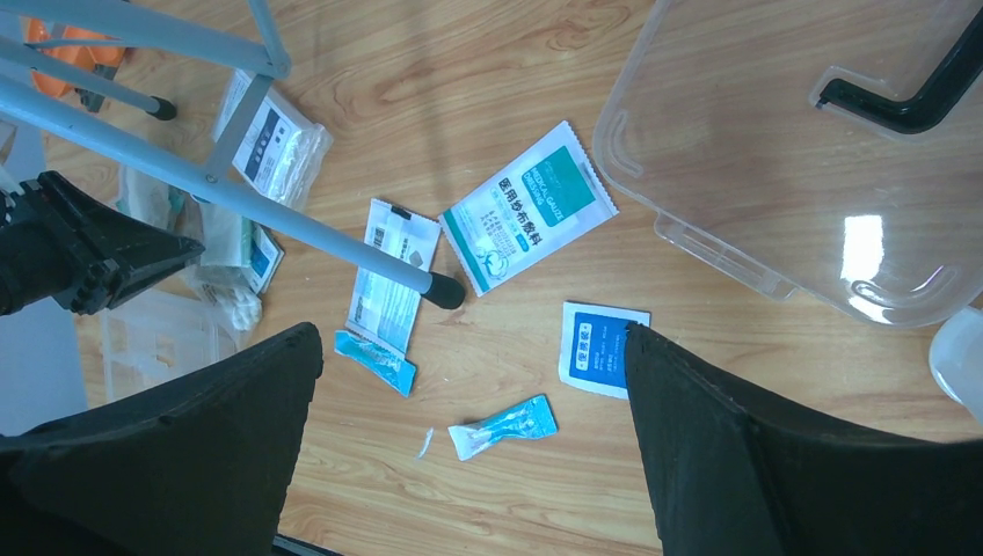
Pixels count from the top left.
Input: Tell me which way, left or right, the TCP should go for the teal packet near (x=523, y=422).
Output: To line up with the teal packet near (x=523, y=422), the gripper must shift right.
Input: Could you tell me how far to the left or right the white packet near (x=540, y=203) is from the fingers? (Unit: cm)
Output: The left/right displacement of the white packet near (x=540, y=203) relative to the tool tip is 3.7 centimeters to the right.
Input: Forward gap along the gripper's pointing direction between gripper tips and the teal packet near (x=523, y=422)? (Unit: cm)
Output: Depth-wise, along the approach, the teal packet near (x=523, y=422) lies in front of the fingers by 4.6 centimeters.
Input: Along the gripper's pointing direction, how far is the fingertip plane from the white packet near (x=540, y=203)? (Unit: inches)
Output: Depth-wise, along the approach, the white packet near (x=540, y=203) lies in front of the fingers by 5.3 inches.
